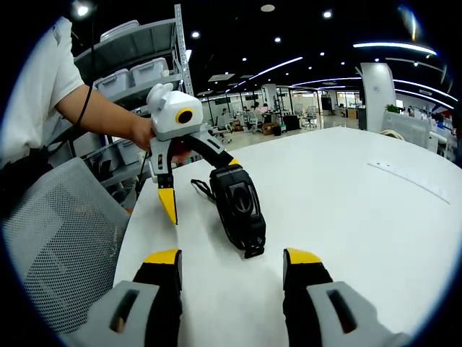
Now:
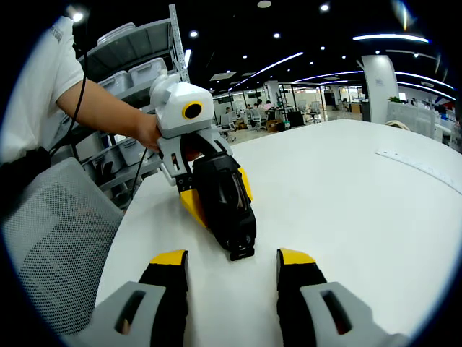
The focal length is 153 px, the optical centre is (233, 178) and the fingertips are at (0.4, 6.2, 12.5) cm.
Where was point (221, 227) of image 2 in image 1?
[237, 229]
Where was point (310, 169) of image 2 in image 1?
[308, 178]
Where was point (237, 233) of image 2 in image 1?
[250, 234]
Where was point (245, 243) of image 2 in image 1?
[256, 243]
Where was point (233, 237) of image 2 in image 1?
[246, 238]
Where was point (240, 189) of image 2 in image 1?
[254, 198]
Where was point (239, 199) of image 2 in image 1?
[253, 206]
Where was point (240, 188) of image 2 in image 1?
[254, 197]
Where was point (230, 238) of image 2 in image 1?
[243, 239]
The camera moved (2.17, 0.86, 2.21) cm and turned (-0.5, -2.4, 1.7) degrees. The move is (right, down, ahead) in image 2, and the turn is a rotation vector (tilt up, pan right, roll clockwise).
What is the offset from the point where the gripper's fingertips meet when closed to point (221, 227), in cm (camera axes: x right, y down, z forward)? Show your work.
Same point in image 1: (237, 229)
Lens distortion: small
Corrected for the turn = (237, 229) rotated by (0.5, 2.4, -1.7) degrees = (245, 227)
Disparity in x = 245 - 221 = 24 px
Pixels from centre = 245 - 233 = 12 px
Depth = (focal length * move right - pixels from centre * move ahead) / disparity = (153 * 2.17 - 12 * 2.21) / 24 = (332.01 - 26.52) / 24 = 305.49 / 24 = 12.7 cm
Right of the camera = (x - centre x) * depth / focal length = (221 - 233) * 12.7 / 153 = -1.0 cm
Down from the camera = (y - centre y) * depth / focal length = (227 - 178) * 12.7 / 153 = 4.1 cm
From the fingertips = (right, down, depth) - fingertips = (-1.0, 4.1, 12.7) - (0.4, 6.2, 12.5) = (-1.4, -2.1, 0.2) cm
Would the fingertips close on that exact spot? no
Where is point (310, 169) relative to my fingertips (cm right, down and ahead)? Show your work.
Same point in image 1: (308, 178)
Lens distortion: small
Corrected for the turn = (308, 178) rotated by (0.5, 2.4, -1.7) degrees = (316, 174)
Disparity in x = 316 - 310 = 6 px, too small to triangulate
Depth ~ 26.0 cm
Right of the camera ~ 14.5 cm
Down from the camera ~ -1.7 cm
From the fingertips = (right, down, depth) - fingertips = (14.5, -1.7, 26.0) - (0.4, 6.2, 12.5) = (14.1, -7.9, 13.5) cm
Would the fingertips close on that exact spot? no
